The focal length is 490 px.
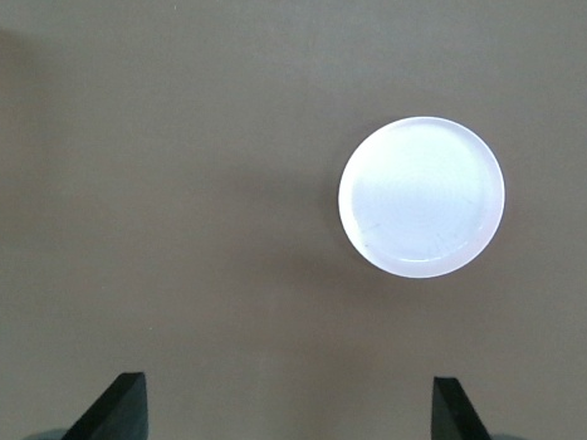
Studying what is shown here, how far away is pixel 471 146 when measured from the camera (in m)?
0.52

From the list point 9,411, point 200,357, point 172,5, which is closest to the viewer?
point 172,5

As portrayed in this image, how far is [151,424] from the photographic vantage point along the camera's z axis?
67.1 centimetres

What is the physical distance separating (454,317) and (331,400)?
0.630 ft

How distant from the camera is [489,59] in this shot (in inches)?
20.09

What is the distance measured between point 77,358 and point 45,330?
0.06 metres

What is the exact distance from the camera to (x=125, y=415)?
13.9 centimetres

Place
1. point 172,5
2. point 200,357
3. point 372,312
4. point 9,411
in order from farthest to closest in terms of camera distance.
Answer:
point 9,411, point 200,357, point 372,312, point 172,5

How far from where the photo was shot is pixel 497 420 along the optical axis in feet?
1.99

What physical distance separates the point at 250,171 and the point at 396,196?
172mm

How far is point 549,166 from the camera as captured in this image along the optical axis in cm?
52.7

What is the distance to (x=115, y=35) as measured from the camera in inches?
21.93

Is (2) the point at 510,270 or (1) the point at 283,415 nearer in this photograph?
(2) the point at 510,270

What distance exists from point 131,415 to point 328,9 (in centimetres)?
48.0

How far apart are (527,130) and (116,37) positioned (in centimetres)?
47.3

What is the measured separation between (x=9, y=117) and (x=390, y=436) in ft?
2.02

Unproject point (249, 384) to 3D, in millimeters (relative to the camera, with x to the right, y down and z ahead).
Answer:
(-56, 213, 639)

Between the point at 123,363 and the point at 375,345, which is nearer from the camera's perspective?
the point at 375,345

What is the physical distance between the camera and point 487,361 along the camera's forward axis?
59.0cm

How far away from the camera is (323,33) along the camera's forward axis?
20.74 inches

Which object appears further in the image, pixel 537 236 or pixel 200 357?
pixel 200 357

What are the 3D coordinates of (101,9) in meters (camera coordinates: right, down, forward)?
(-0.215, -0.236, 0.552)

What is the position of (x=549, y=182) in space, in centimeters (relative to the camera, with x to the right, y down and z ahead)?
(29.1, -4.2, 53.2)
